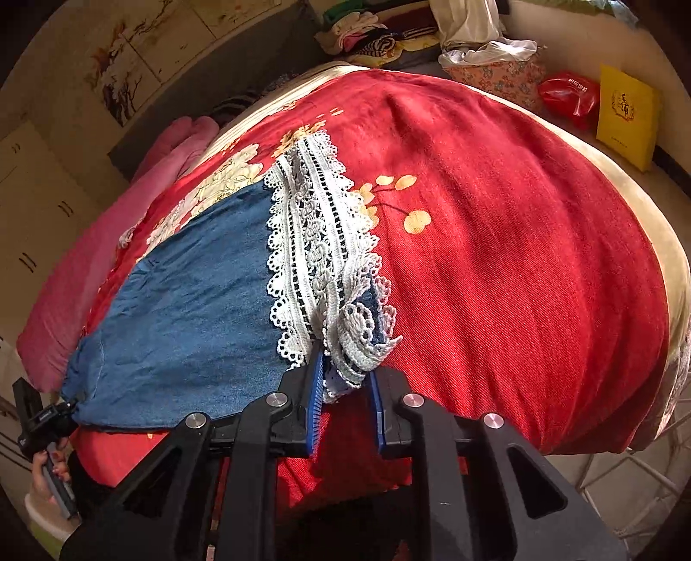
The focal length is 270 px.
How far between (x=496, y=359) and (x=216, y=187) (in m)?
0.425

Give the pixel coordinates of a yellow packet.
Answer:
(626, 112)

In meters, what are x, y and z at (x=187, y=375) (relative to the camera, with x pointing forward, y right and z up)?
(0.150, -0.105, -0.062)

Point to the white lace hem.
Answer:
(319, 258)

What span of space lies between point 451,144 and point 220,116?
174.4cm

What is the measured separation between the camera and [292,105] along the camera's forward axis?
0.523 meters

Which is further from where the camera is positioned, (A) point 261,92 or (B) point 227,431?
(A) point 261,92

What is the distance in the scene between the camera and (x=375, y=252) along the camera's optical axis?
0.143 metres

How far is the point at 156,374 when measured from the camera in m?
0.160

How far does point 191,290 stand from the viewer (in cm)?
18.9

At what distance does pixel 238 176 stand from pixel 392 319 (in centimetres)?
32.7

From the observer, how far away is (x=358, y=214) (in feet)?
0.511

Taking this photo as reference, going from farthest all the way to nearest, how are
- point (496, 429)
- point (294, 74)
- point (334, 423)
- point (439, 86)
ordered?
point (294, 74), point (439, 86), point (334, 423), point (496, 429)

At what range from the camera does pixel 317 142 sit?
0.640 feet

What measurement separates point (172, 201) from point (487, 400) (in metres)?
0.700

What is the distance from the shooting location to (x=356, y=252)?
0.136 meters

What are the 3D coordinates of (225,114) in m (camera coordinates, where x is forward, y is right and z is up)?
(1.319, -0.751, 1.084)

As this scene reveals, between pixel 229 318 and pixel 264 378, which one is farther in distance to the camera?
pixel 229 318

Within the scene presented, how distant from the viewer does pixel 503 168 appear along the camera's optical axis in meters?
0.129

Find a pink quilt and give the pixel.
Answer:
(82, 276)
